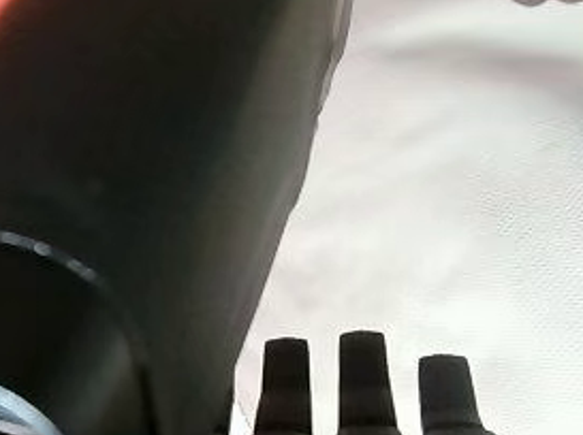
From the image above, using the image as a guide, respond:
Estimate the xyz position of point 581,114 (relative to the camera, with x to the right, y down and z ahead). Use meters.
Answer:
(0.178, -0.062, 0.418)

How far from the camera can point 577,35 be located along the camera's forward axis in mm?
445

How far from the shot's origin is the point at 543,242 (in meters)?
0.401

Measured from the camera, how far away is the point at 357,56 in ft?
1.893

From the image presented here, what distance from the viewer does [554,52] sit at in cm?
45.0

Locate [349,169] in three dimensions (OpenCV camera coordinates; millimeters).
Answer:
(49, -40, 566)

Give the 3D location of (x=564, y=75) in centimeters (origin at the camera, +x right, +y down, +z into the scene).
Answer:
(17.4, -8.8, 43.7)

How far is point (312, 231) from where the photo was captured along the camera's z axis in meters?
0.614

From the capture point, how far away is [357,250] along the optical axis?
551mm

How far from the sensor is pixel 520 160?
43.2 cm

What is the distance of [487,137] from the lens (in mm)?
455

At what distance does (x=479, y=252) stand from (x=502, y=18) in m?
0.170

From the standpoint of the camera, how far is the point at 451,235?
1.504 ft
